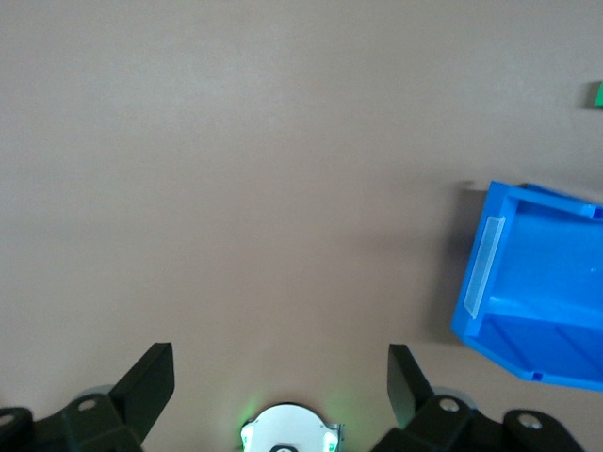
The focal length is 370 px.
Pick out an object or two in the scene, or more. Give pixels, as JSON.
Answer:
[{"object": "green cube", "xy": [600, 100]}]

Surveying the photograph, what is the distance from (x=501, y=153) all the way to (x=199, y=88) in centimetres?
46.2

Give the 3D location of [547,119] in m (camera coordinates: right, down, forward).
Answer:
(0.350, -0.159, 0.519)

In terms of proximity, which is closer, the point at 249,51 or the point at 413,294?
the point at 249,51

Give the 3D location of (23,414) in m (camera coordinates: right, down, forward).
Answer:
(-0.078, 0.051, 0.101)

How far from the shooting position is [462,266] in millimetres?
594

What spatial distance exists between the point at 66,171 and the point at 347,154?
0.463 m

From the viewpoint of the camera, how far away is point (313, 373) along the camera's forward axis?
67.7cm

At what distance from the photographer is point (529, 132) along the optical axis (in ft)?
1.727

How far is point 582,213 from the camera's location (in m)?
0.415

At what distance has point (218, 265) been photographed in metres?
0.628

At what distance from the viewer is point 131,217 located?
61.6 cm

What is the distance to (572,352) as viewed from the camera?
537 mm

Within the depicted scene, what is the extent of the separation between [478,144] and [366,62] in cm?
20.3

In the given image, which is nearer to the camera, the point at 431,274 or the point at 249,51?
the point at 249,51

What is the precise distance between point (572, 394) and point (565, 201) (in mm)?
427

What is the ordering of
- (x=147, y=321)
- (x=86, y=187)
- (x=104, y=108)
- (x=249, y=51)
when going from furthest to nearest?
(x=147, y=321), (x=86, y=187), (x=104, y=108), (x=249, y=51)

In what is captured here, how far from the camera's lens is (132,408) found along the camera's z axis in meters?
0.117
